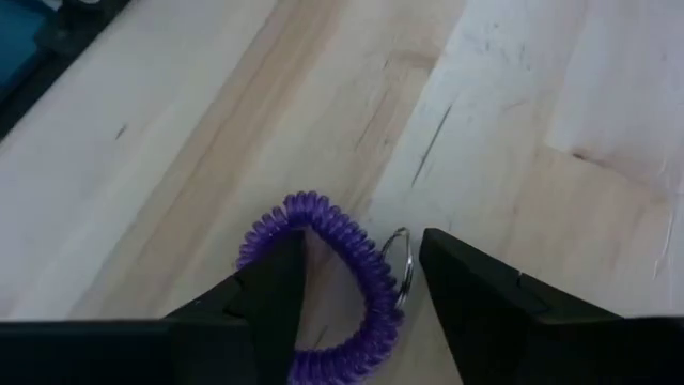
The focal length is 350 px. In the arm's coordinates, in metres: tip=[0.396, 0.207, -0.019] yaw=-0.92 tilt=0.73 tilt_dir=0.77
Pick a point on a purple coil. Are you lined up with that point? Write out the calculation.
Purple coil: pixel (320, 280)
Spot straight below the gripper: (373, 251)
Offset right in the picture ~ -0.014 m
Offset up in the picture ~ -0.010 m
Picture right, in the arm's axes = (cos(yaw), sin(yaw)) = (cos(-0.92), sin(-0.92)) = (0.606, -0.796)
Picture up, in the arm's axes = (-sin(yaw), cos(yaw)) = (0.796, 0.606)
Move = offset right * picture right + offset up * picture up = -0.014 * (0.606, -0.796) + (-0.010) * (0.796, 0.606) = (-0.016, 0.005) m
Target = tip + move = (0.396, 0.207) + (-0.016, 0.005) = (0.380, 0.212) m
Distance to move = sqrt((-0.016)**2 + 0.005**2) = 0.017 m
Lined up (within 0.02 m)? 0.017 < 0.02, so yes
